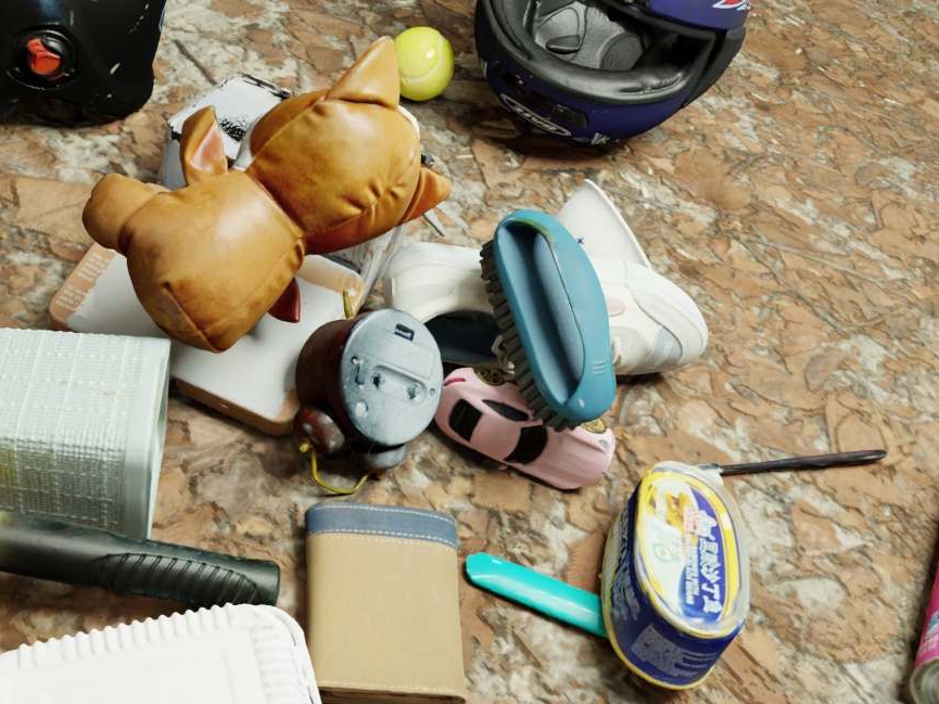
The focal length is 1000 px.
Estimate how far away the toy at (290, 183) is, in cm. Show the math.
Opposite edges: (97, 244), (388, 37)
True span parallel to the image plane ≈ 20.8 cm
Span in pixels = √((388 - 97)² + (244 - 37)²) = 357 px
Depth = focal length · true span / span in pixels = 1000 · 20.8 / 357 = 58.3 cm
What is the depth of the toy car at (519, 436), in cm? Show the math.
Opposite edges: (442, 386), (608, 468)
True span parallel to the image plane ≈ 12.1 cm
Span in pixels = √((608 - 442)² + (468 - 386)²) = 185 px
Depth = focal length · true span / span in pixels = 1000 · 12.1 / 185 = 65.4 cm
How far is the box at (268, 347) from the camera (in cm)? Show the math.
Opposite edges: (251, 76), (96, 333)
True span parallel to the image plane ≈ 21.0 cm
Span in pixels = √((251 - 96)² + (333 - 76)²) = 300 px
Depth = focal length · true span / span in pixels = 1000 · 21.0 / 300 = 70.0 cm
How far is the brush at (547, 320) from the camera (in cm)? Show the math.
Opposite edges: (522, 210), (578, 425)
True span parallel to the image plane ≈ 13.7 cm
Span in pixels = √((578 - 522)² + (425 - 210)²) = 222 px
Depth = focal length · true span / span in pixels = 1000 · 13.7 / 222 = 61.7 cm
